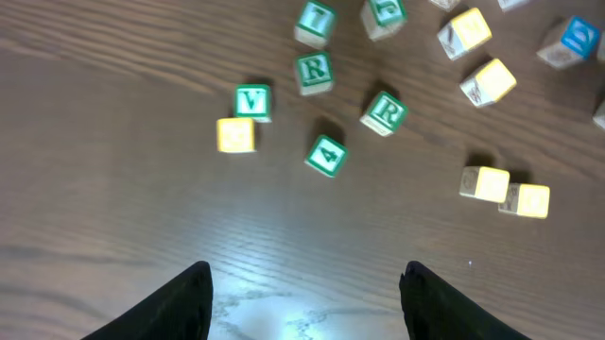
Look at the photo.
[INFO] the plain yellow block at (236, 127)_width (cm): 3.3
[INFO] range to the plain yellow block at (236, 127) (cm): 28.1
